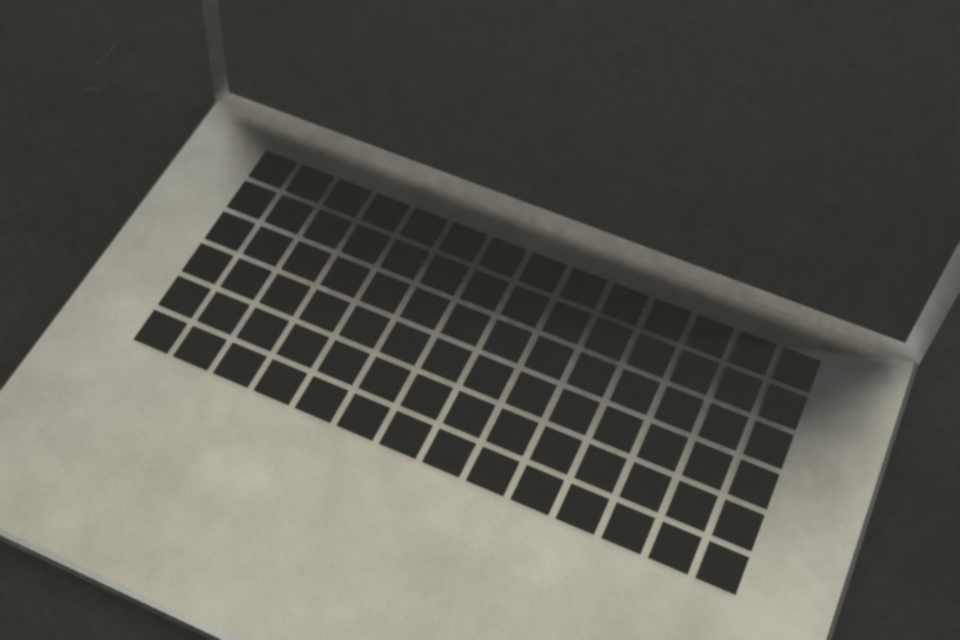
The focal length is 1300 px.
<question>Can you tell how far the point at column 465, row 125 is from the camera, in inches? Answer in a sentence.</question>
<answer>The depth at the point at column 465, row 125 is 21.7 inches.</answer>
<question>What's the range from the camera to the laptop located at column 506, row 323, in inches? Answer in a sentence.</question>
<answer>From the lens, the laptop located at column 506, row 323 is about 21.5 inches away.</answer>
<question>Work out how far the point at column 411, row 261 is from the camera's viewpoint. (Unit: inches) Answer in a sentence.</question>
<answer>The point at column 411, row 261 has a depth from the camera of 22.1 inches.</answer>
